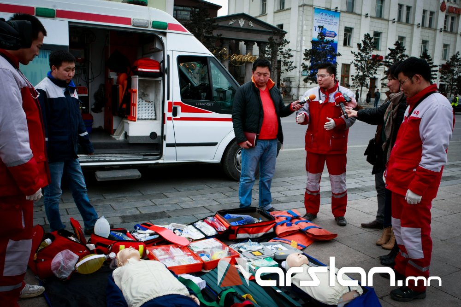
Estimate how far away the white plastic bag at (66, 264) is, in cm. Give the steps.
Edges: (72, 251), (55, 276)
Real size ≈ 25.9 cm
Size in pixels = √((72 - 55)² + (276 - 251)²) = 30 px
Focal length ≈ 390 px
Depth = focal length · real size / size in pixels = 390 · 25.9 / 30 = 336.7 cm
